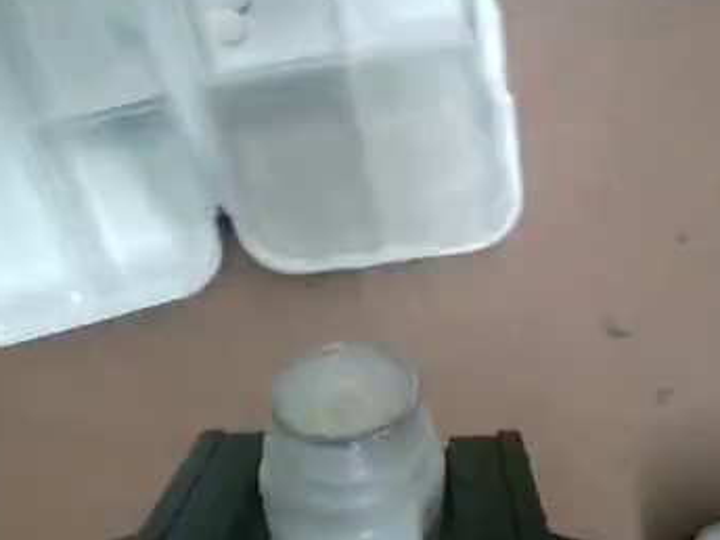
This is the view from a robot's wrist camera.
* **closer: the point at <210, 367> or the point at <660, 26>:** The point at <660, 26>
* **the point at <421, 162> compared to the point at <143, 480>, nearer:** The point at <421, 162>
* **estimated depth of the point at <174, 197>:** 8in
